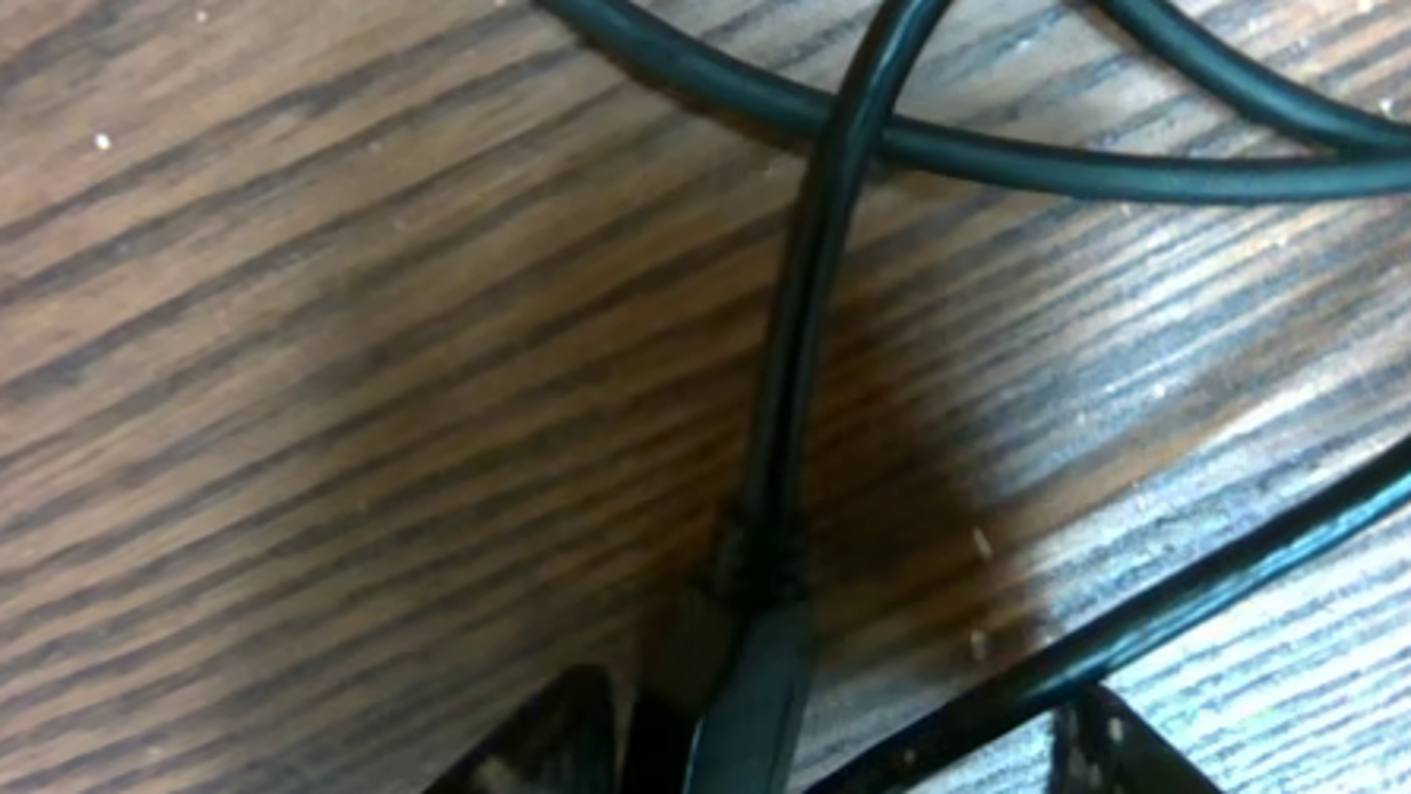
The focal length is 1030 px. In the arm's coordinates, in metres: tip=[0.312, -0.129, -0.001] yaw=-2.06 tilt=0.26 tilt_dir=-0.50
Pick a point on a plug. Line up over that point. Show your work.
Plug: pixel (735, 710)
Going straight down, the gripper lands at: (838, 716)
Error right in the picture ~ -0.009 m
Error up in the picture ~ 0.004 m
Picture right, in the arm's axes = (cos(yaw), sin(yaw)) = (cos(-2.06), sin(-2.06)) = (-0.470, -0.883)
Picture up, in the arm's axes = (-sin(yaw), cos(yaw)) = (0.883, -0.470)
Move = error right * picture right + error up * picture up = -0.009 * (-0.470, -0.883) + 0.004 * (0.883, -0.470) = (0.008, 0.006) m
Target = tip + move = (0.312, -0.129) + (0.008, 0.006) = (0.320, -0.123) m
Length of the move = sqrt(0.008**2 + 0.006**2) = 0.010 m
Already lined up (within 0.02 m)? 0.010 < 0.02, so yes
